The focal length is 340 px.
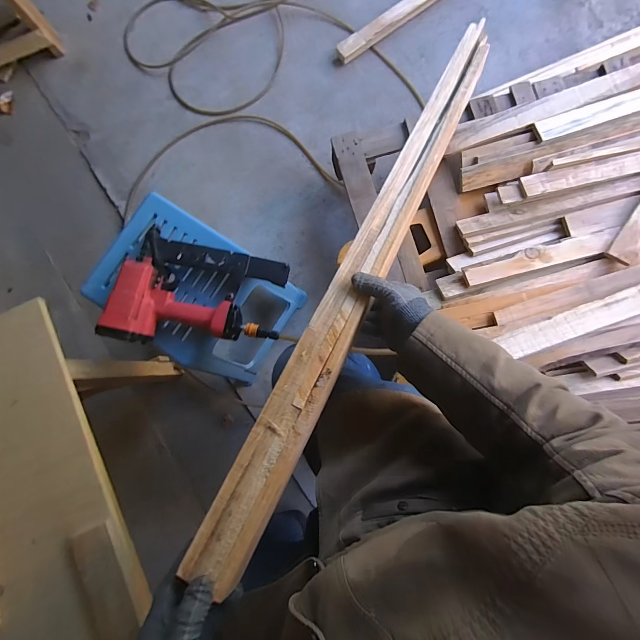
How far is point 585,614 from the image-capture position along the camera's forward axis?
161 millimetres

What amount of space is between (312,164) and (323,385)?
3.272 feet

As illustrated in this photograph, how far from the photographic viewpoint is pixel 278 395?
0.430m

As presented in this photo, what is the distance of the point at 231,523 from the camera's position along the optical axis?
1.239 feet

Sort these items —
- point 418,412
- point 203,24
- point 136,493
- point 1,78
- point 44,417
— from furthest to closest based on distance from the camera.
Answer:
point 1,78
point 203,24
point 136,493
point 44,417
point 418,412

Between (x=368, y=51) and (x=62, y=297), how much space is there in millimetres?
1435

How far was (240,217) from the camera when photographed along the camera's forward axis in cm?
117.4

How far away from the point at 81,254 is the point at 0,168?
536 mm

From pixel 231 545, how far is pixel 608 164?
1193 mm

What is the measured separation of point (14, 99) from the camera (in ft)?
4.598

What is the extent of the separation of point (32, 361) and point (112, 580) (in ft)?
1.191

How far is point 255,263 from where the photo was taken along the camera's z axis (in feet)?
2.190

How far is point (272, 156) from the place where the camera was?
1224 millimetres

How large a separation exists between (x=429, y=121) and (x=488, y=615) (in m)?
0.671

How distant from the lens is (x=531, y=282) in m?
0.853

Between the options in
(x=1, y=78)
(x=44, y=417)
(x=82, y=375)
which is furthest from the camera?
(x=1, y=78)

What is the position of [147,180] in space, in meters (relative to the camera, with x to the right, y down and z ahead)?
(-0.636, -0.515, 1.246)

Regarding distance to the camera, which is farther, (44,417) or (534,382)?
(44,417)

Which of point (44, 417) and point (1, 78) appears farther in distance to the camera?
point (1, 78)

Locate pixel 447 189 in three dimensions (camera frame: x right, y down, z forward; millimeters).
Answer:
(359, -368, 954)

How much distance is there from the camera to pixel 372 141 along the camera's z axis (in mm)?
1018

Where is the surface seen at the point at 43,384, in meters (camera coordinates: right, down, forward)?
(-0.450, 0.105, 0.551)

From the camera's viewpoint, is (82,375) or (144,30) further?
(144,30)
